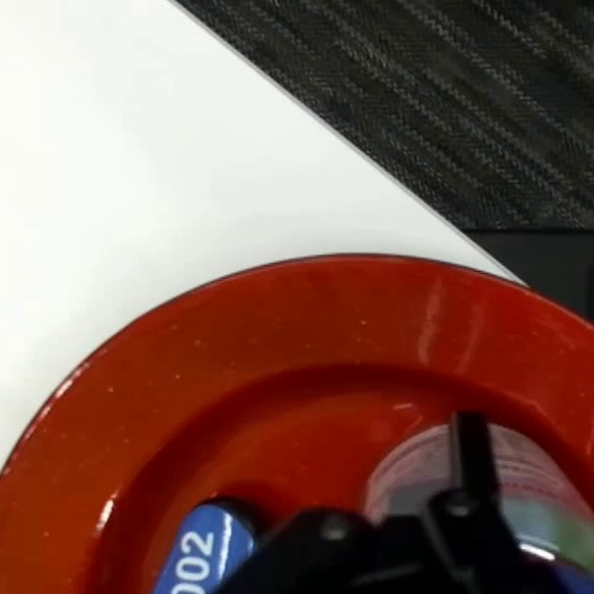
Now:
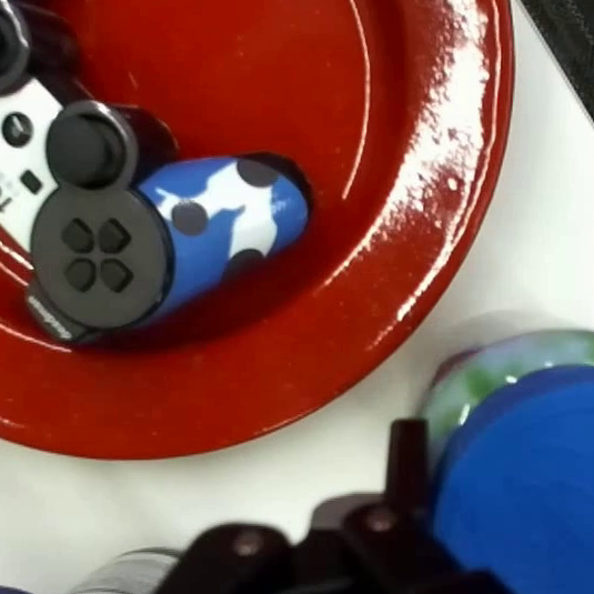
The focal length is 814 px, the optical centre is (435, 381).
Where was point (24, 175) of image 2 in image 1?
out of view
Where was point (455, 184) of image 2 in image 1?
out of view
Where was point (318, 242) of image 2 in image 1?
out of view
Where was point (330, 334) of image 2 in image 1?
out of view
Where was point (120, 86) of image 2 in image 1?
out of view
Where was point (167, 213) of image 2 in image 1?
out of view
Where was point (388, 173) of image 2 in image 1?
out of view
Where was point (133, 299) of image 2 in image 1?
out of view
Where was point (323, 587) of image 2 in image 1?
on the gripper
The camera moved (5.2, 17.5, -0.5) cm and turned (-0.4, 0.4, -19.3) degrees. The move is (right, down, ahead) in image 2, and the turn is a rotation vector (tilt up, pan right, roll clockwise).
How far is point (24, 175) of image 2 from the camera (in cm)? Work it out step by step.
Match in image 1: out of view, so can't triangulate
Estimated depth ≈ 24.8 cm
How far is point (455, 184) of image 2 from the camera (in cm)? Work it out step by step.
Match in image 1: out of view, so can't triangulate
Estimated depth ≈ 26.3 cm
